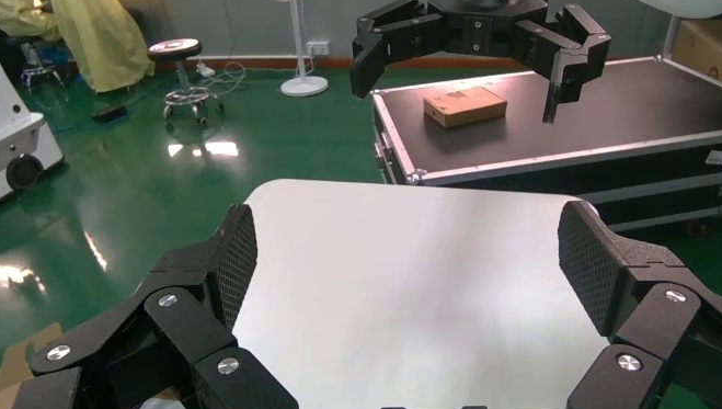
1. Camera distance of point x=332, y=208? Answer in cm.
Around 80.2 cm.
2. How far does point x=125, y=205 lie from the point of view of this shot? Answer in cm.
Depth: 217.6 cm.
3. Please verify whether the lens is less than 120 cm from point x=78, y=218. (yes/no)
No
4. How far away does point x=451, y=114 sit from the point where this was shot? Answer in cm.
Estimated at 157.0 cm.
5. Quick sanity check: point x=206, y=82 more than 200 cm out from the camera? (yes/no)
Yes
